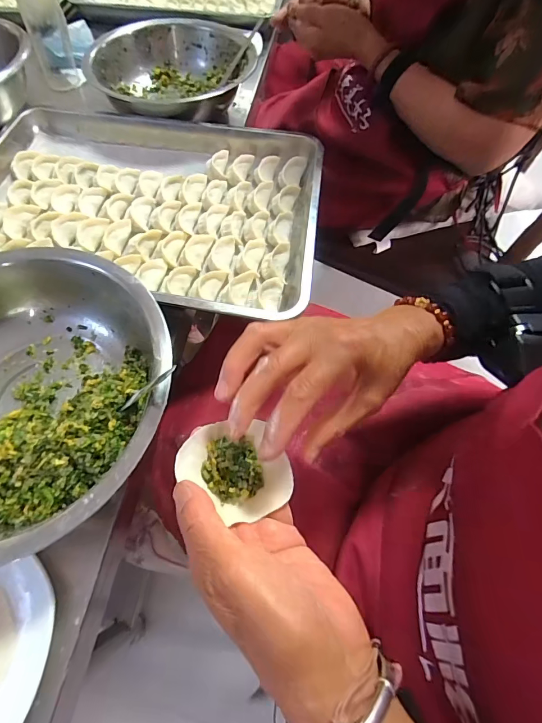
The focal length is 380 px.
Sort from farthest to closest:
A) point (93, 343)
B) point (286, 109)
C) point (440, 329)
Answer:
point (286, 109), point (93, 343), point (440, 329)

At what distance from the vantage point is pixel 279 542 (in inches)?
9.54

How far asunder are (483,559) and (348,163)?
1.891 feet

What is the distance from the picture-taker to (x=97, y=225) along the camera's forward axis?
458mm

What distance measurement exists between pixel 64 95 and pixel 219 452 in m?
0.800

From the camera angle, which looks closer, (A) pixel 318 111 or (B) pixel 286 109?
(A) pixel 318 111

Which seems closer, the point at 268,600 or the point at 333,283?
the point at 268,600

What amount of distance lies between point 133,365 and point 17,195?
33.7cm

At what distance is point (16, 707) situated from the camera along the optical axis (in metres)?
0.275

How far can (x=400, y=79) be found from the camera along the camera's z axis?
1.632ft

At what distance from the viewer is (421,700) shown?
30.0cm

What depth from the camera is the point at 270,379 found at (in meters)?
0.235

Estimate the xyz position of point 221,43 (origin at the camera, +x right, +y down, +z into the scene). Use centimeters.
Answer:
(-9.4, -59.2, 62.2)

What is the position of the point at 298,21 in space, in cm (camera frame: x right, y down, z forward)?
(3.8, -51.9, 52.2)

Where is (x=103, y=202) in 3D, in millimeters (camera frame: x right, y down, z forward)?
(-247, -235, 493)

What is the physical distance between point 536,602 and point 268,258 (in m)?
0.370

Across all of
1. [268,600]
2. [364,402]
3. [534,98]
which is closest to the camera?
[268,600]

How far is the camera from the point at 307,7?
50.2cm

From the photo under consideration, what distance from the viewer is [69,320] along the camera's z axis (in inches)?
15.95

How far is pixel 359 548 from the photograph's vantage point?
14.60 inches

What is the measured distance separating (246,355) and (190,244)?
27.8 centimetres

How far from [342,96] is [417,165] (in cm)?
19.6

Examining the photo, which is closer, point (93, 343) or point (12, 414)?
point (12, 414)
